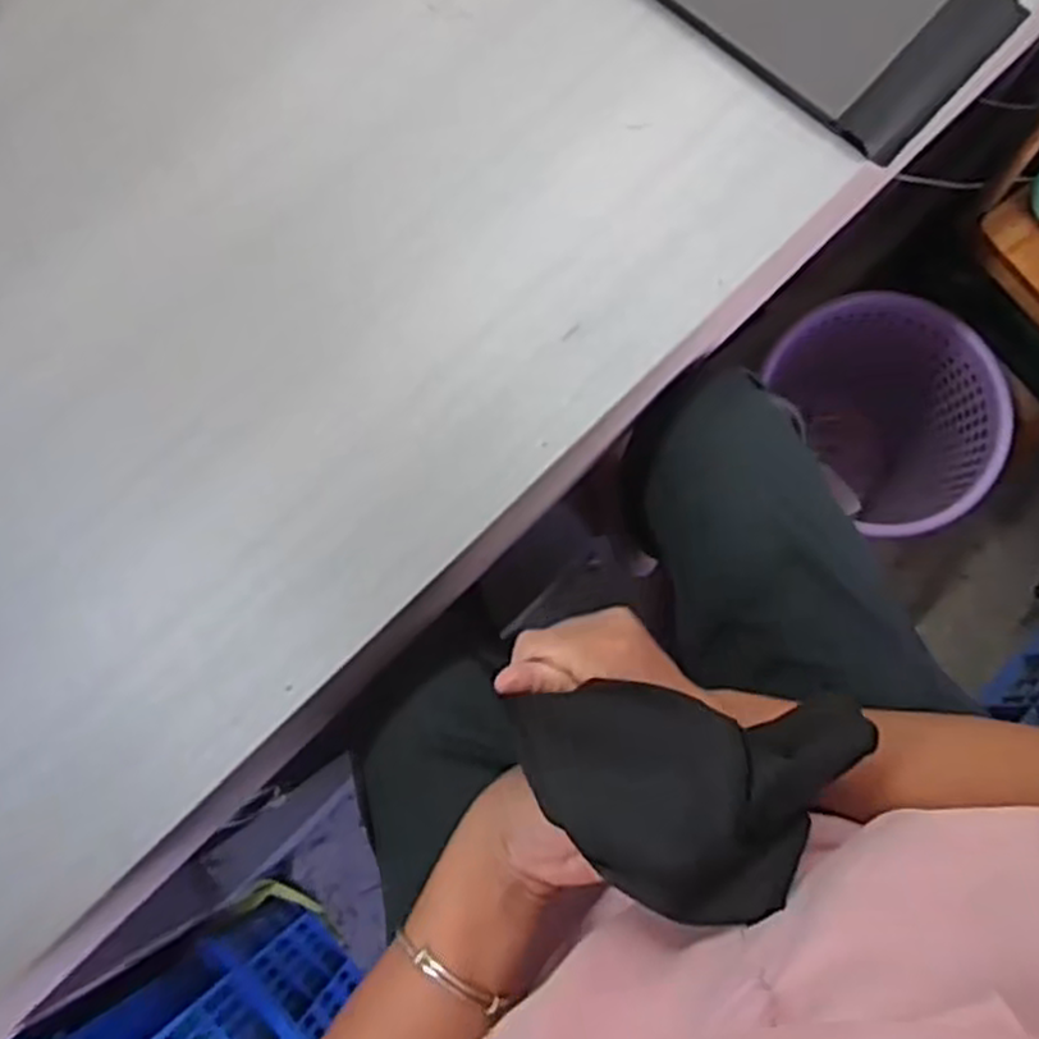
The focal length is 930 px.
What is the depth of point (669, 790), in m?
0.36
